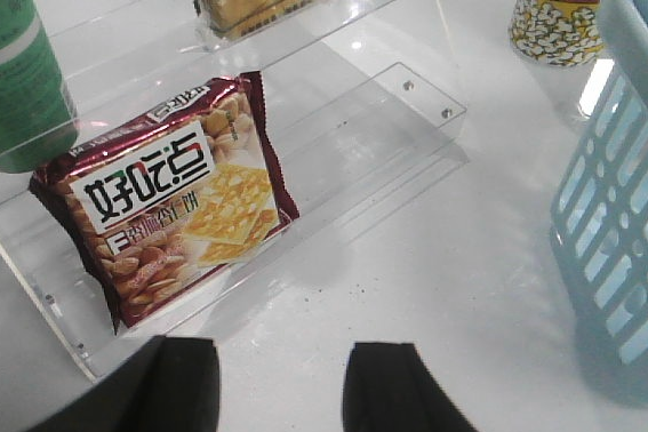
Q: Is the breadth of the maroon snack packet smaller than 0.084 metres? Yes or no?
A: no
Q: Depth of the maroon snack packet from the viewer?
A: Looks like 0.330 metres.
